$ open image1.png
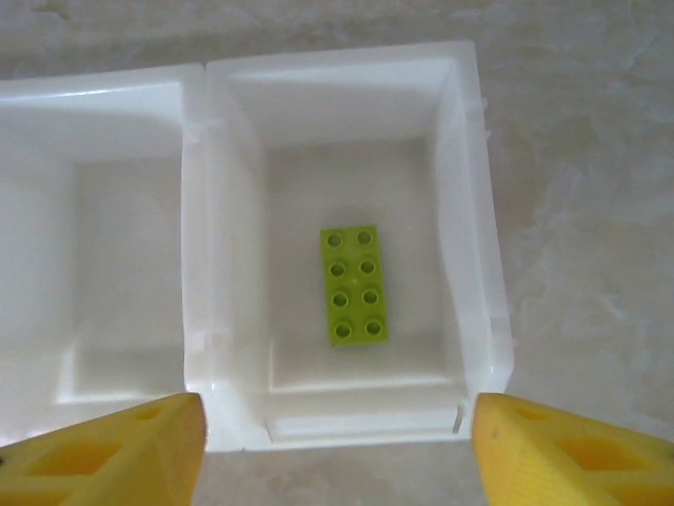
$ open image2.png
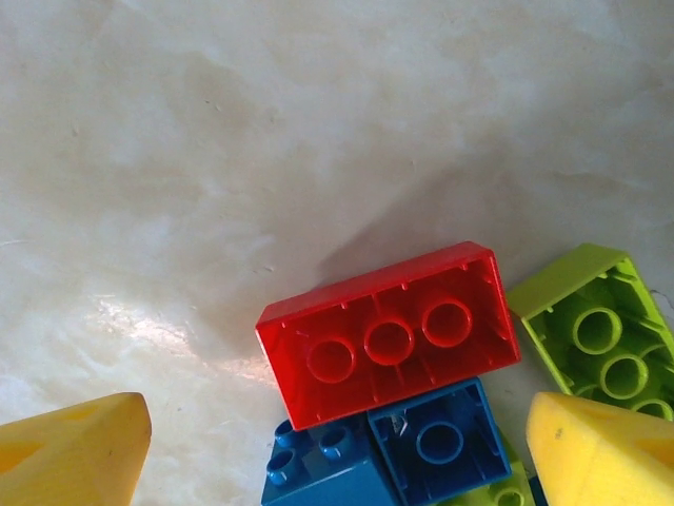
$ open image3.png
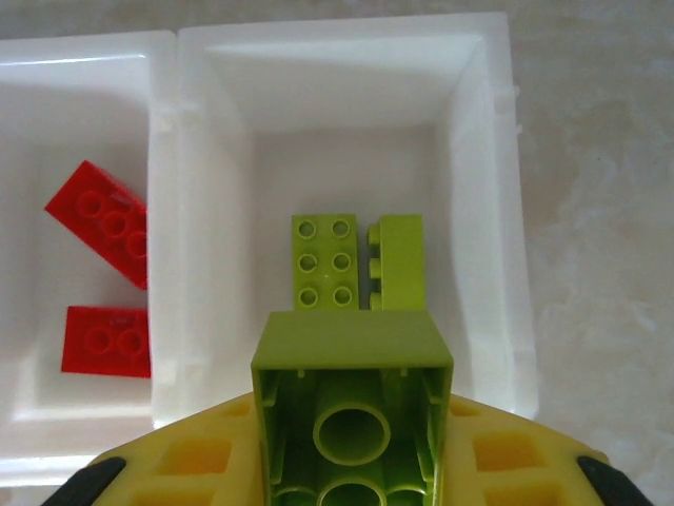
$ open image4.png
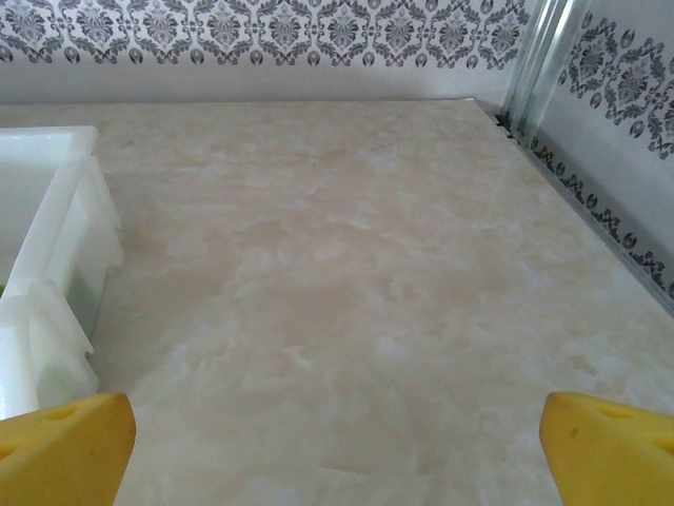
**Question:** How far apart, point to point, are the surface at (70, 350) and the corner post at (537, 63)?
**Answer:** 510 mm

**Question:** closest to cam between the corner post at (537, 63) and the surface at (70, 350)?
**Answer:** the surface at (70, 350)

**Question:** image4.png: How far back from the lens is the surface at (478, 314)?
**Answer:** 253 mm

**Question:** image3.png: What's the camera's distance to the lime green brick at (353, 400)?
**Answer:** 75 mm

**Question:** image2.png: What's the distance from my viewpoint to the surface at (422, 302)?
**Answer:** 110 mm

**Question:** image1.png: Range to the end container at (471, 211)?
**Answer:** 172 mm

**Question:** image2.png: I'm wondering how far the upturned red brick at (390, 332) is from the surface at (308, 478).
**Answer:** 43 mm

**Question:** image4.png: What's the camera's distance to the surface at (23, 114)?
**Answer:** 393 mm

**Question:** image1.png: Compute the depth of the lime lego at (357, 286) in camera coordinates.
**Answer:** 223 mm

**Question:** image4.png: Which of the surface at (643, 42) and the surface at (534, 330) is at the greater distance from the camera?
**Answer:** the surface at (643, 42)

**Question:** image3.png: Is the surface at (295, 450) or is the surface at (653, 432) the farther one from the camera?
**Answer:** the surface at (653, 432)

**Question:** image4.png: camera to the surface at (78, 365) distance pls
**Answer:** 177 mm

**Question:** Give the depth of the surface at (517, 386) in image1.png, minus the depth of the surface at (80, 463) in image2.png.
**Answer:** 164 mm

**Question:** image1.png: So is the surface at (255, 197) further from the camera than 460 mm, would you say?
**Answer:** no

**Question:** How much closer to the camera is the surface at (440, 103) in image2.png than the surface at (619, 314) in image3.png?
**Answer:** 97 mm

